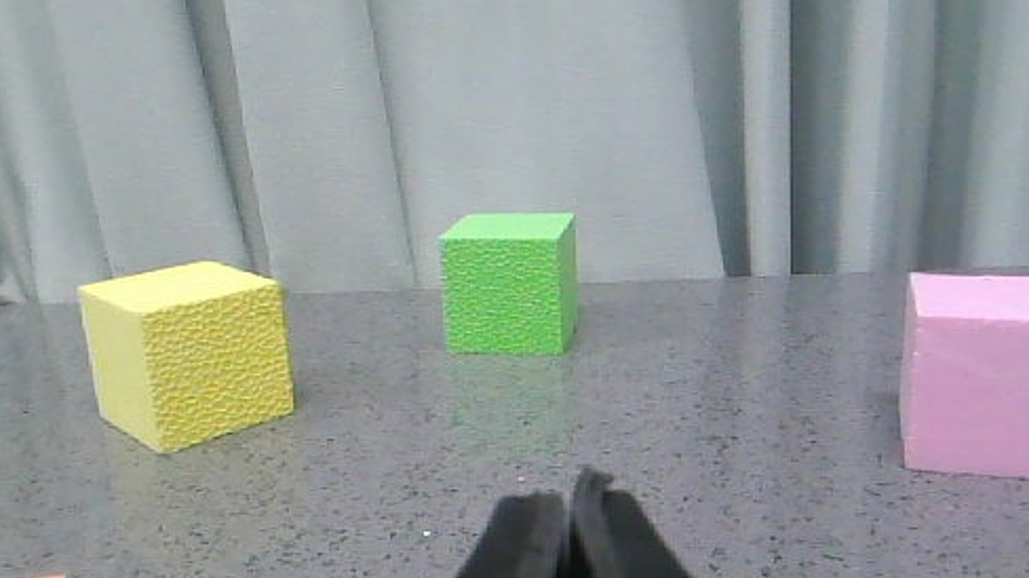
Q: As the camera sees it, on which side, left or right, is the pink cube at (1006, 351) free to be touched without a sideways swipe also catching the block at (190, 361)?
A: right
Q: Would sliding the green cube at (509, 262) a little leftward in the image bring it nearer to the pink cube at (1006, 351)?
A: no
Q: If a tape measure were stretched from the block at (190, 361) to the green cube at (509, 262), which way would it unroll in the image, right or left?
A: right
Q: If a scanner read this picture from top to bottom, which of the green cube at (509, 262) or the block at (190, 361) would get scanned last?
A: the block
